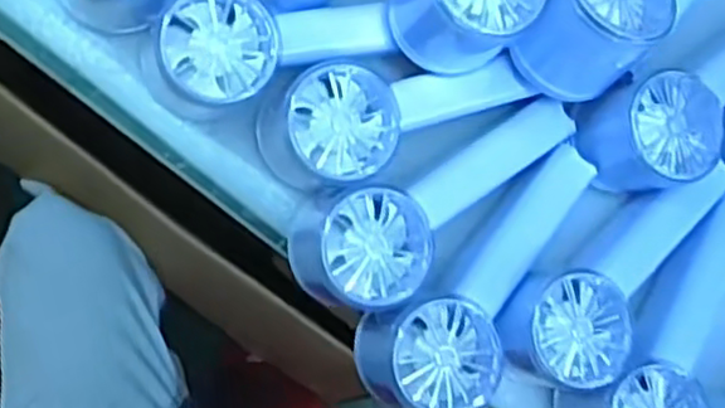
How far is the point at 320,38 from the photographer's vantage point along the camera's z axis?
1.288ft

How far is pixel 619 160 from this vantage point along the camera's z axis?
40.9cm

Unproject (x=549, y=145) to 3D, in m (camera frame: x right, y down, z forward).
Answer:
(0.094, -0.030, 0.414)

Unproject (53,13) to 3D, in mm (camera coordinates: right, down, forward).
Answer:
(-153, -95, 402)

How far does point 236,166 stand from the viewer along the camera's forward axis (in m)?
0.42

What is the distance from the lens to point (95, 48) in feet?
1.33

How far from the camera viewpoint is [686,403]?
409 mm

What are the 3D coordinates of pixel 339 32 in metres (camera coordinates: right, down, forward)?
(-0.011, -0.084, 0.393)

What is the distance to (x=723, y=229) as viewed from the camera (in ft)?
1.41

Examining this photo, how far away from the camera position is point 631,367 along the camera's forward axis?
1.302ft

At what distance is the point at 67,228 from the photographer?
2.191ft

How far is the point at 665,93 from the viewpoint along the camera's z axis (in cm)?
39.2

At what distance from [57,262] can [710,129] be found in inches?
19.03

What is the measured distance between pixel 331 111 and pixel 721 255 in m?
0.22
